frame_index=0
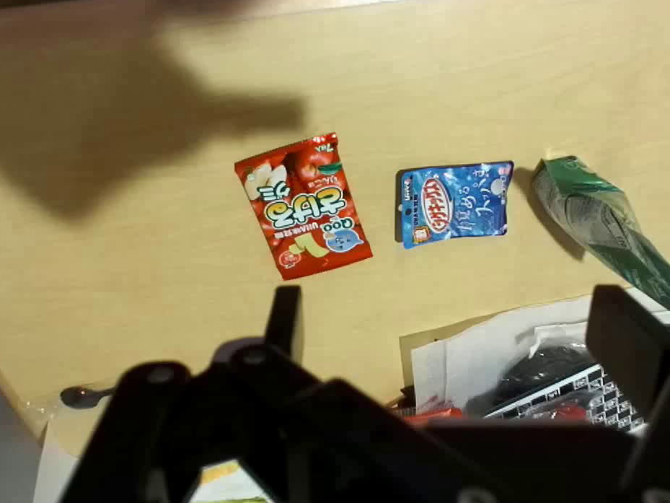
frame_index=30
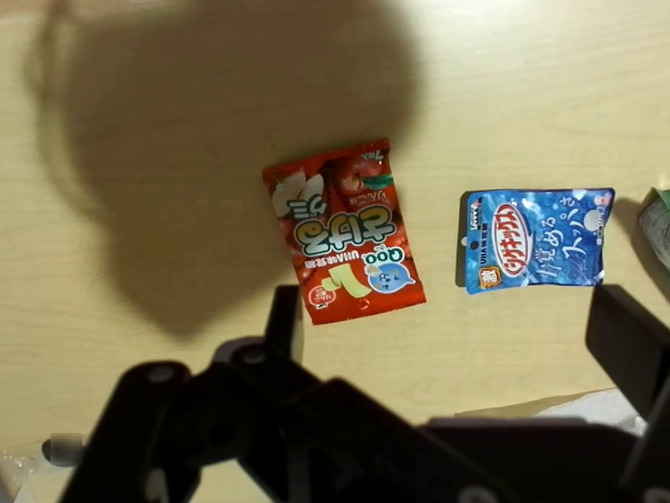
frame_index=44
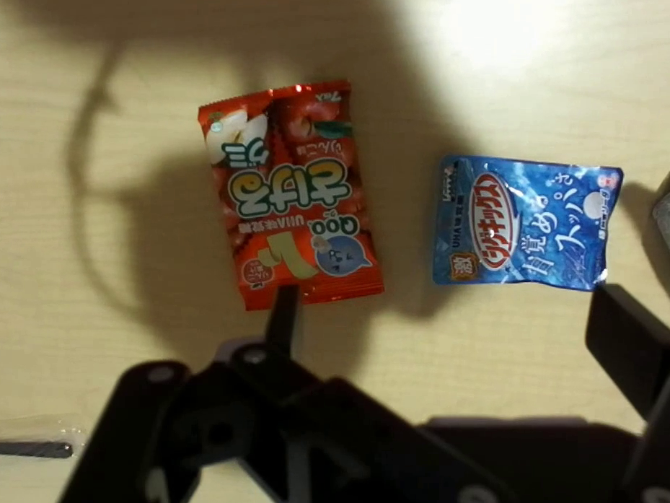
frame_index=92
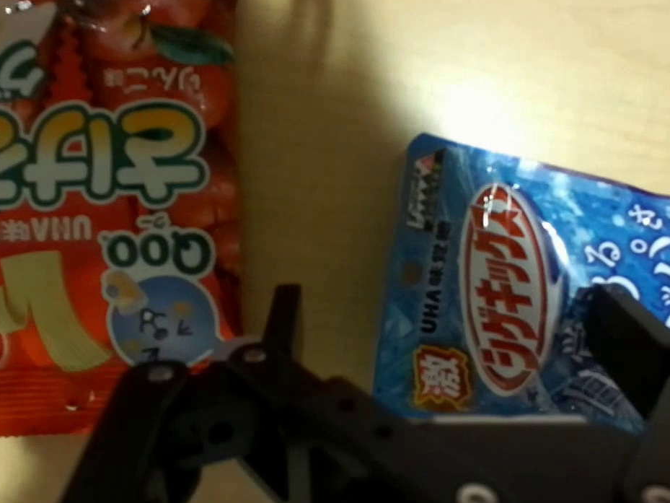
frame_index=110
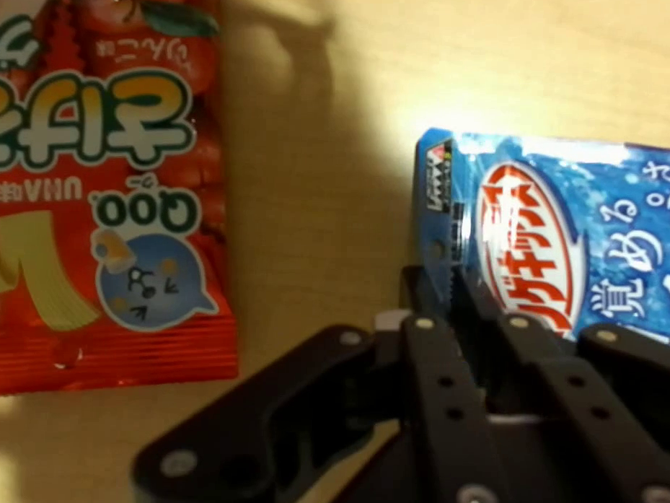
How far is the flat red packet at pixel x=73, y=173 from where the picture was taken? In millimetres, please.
Roughly 168 millimeters from the viewpoint.
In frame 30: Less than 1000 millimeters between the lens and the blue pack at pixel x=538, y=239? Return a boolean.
True
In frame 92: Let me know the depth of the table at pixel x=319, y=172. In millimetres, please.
That's 179 millimeters.
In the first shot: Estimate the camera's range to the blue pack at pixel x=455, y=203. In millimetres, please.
Estimated at 546 millimeters.
